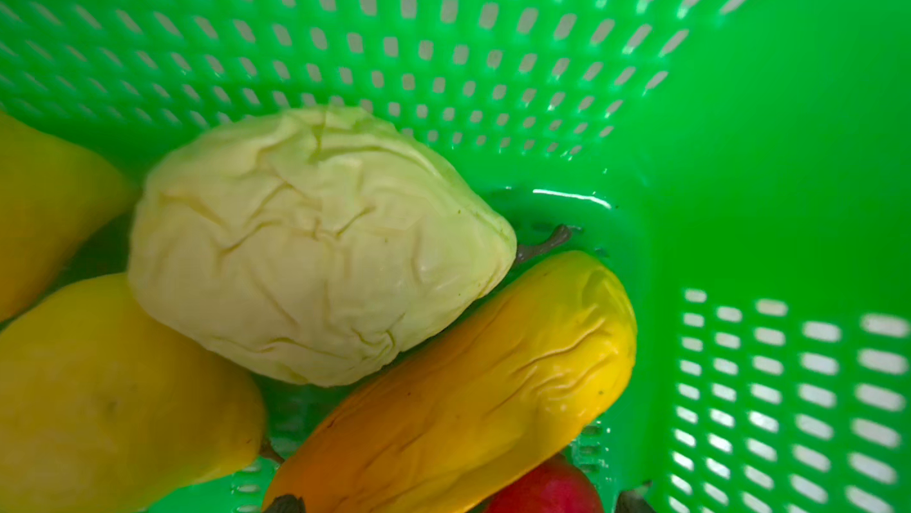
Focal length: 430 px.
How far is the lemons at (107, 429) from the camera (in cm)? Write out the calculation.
True size ≈ 5.1 cm
Opposite edges: (53, 293), (140, 509)
Apparent size = √((140 − 53)² + (509 − 293)²) = 233 px
Depth = focal length × true size / apparent size = 430 × 5.1 / 233 = 9.4 cm
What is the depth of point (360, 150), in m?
0.087
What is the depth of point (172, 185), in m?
0.082
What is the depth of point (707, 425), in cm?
13.3
